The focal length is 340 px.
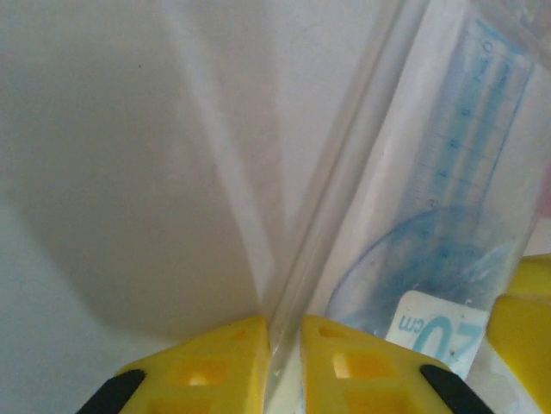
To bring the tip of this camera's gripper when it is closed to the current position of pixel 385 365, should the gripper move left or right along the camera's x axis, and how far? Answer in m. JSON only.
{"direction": "right", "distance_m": 0.020}

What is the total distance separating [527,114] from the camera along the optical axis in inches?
4.78

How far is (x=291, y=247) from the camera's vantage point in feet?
0.297

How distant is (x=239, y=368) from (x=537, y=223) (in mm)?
144

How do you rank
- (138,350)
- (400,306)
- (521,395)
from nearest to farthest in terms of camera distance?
(138,350) < (400,306) < (521,395)

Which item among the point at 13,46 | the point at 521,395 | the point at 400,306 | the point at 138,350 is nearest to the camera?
the point at 13,46

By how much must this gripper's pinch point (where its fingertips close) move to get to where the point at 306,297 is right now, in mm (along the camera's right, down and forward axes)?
(7, -9, 3)

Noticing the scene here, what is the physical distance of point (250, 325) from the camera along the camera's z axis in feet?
0.272

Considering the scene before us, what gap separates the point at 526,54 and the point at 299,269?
106 mm

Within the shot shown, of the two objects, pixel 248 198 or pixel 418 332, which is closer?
pixel 248 198

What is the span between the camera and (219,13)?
0.227 feet

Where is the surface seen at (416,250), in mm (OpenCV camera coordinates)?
(46, 14, 110)

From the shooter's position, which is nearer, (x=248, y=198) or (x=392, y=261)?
(x=248, y=198)

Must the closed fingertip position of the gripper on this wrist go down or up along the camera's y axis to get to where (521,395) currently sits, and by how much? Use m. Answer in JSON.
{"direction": "down", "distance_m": 0.061}

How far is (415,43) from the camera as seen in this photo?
93 millimetres

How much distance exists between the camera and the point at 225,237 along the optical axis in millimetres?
81

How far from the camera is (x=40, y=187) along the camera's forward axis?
0.062 metres

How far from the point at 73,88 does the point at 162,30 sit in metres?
0.020

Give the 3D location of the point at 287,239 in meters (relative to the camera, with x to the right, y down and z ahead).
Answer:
(0.003, 0.009, 0.090)

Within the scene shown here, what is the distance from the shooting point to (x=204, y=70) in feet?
0.231

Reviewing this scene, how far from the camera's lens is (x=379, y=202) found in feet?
0.330

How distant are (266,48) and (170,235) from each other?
47 millimetres

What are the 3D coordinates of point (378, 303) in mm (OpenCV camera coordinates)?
(33, 31, 108)

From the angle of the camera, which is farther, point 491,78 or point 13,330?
point 491,78

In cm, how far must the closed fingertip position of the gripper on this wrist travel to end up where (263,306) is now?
1.0

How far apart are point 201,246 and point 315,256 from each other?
1.30 inches

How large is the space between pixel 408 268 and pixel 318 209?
4.2 cm
